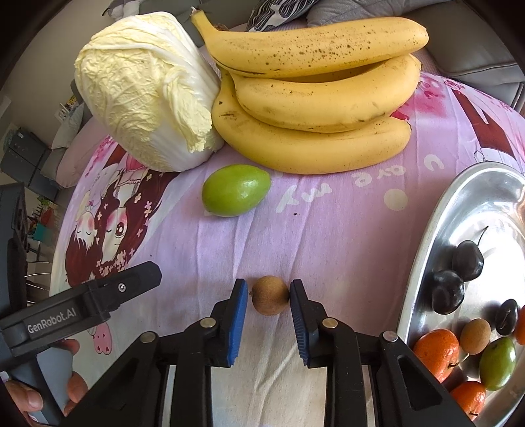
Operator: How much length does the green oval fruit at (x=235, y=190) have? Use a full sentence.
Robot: Taking its longest dimension, the green oval fruit at (x=235, y=190) measures about 5.4 centimeters.
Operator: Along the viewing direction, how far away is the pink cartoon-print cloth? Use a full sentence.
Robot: In camera coordinates, the pink cartoon-print cloth has a depth of 13.6 centimeters.
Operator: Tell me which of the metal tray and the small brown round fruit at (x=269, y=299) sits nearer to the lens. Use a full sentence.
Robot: Out of the metal tray and the small brown round fruit at (x=269, y=299), closest to the camera is the metal tray.
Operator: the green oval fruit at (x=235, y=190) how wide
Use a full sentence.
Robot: Edge to edge, the green oval fruit at (x=235, y=190) spans 3.8 centimeters.
